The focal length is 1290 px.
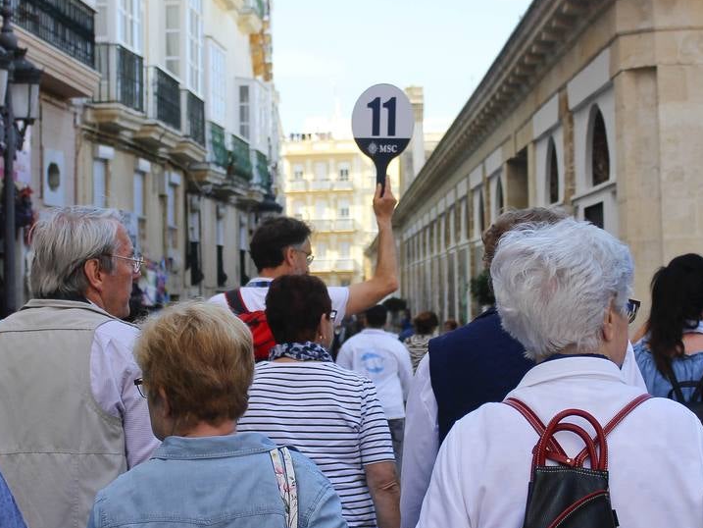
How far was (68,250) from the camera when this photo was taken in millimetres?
4203

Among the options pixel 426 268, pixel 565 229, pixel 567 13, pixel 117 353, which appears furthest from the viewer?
pixel 426 268

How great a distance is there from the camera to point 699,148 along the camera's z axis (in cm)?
1320

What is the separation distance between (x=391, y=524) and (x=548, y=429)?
5.32ft

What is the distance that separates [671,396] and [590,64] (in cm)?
1039

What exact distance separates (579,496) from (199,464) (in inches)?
37.2

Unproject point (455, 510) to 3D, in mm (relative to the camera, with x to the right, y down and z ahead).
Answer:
(210, 498, 2627)

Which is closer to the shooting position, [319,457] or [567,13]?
[319,457]

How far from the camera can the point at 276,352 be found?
165 inches

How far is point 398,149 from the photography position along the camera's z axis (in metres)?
6.33

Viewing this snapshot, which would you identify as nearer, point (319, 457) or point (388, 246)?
point (319, 457)

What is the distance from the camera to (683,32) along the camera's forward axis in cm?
1323

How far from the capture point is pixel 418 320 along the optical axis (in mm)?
14153

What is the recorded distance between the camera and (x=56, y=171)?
19.2 m

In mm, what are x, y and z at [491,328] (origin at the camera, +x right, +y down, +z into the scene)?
(455, 208, 4202)

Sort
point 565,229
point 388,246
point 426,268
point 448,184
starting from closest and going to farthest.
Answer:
1. point 565,229
2. point 388,246
3. point 448,184
4. point 426,268

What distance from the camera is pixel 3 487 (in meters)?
2.27

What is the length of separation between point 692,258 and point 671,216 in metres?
8.29

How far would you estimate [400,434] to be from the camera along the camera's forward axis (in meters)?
9.70

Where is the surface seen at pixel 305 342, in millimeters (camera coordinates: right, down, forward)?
(-150, 252, 4194)

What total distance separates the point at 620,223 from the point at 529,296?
36.2 ft

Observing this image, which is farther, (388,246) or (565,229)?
(388,246)

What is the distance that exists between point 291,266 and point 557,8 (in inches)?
412
